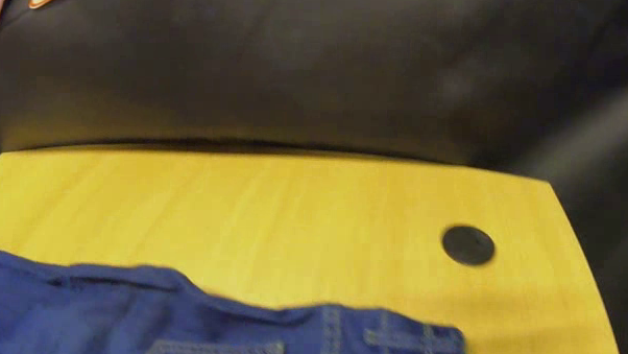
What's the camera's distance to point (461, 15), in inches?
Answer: Approx. 10.5 inches.
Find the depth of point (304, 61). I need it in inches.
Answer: Approx. 13.2 inches.
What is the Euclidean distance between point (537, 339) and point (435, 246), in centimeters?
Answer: Approx. 13.7 centimeters.
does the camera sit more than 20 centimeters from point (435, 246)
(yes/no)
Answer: Yes.
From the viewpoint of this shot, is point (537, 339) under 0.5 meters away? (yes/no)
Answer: Yes.
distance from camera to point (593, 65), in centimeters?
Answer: Approx. 26.1 centimeters.
